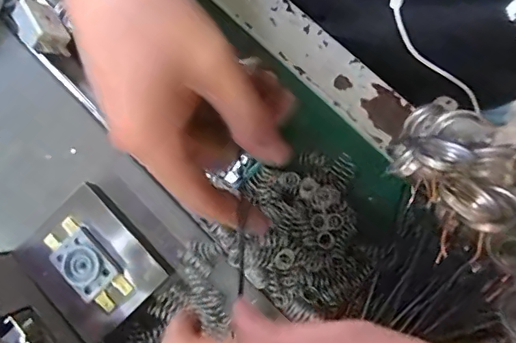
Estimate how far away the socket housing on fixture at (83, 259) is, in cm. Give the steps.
Opposite edges: (51, 231), (117, 307)
Physical size ≈ 6.2 cm
Size in the image = √((117 − 51)² + (307 − 231)²) = 101 px
Focal length ≈ 460 px
Distance from the camera = focal length × physical size / size in the image = 460 × 6.2 / 101 = 28.2 cm
